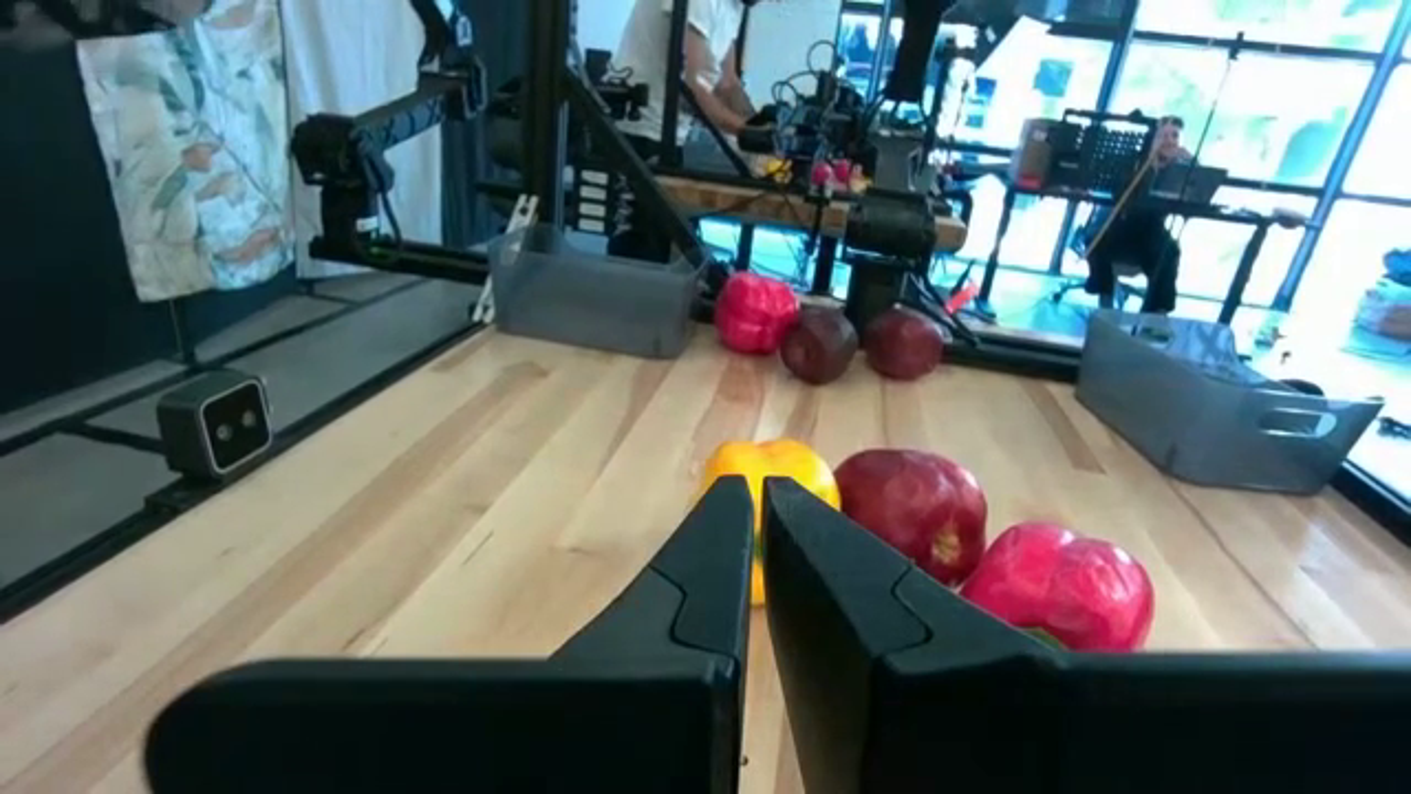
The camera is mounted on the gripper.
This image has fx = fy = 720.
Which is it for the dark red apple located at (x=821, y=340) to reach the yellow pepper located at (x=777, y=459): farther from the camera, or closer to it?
closer
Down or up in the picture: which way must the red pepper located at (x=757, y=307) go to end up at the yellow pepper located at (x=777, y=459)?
down
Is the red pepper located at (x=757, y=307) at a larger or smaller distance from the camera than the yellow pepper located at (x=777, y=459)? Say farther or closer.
farther
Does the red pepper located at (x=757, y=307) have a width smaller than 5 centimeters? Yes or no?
no
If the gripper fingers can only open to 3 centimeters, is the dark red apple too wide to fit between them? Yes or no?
yes
